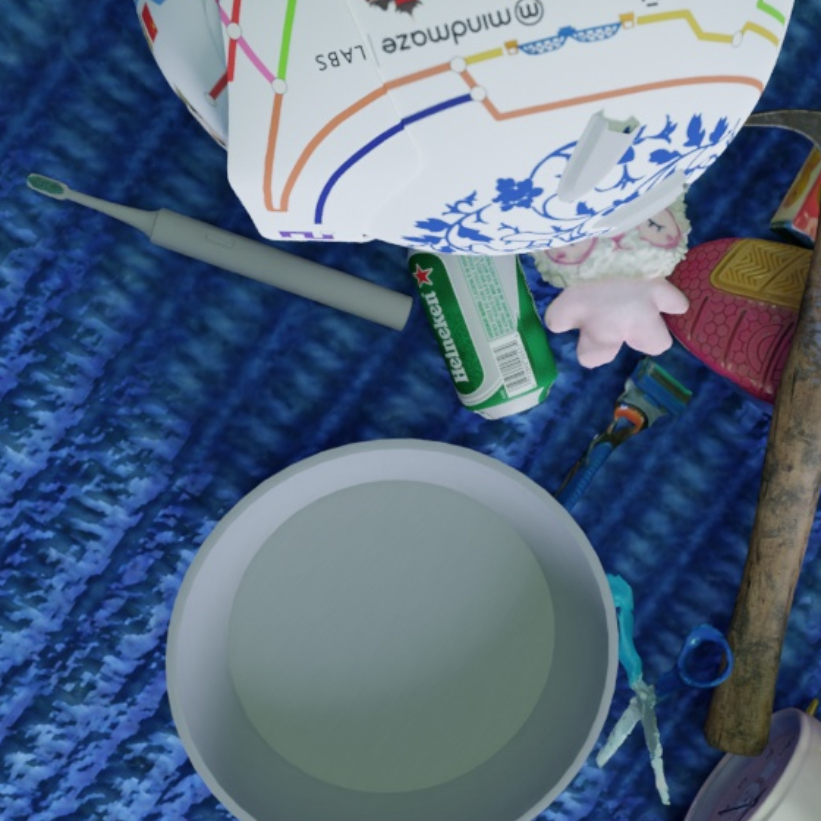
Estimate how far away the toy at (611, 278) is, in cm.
67.4
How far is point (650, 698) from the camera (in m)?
0.703
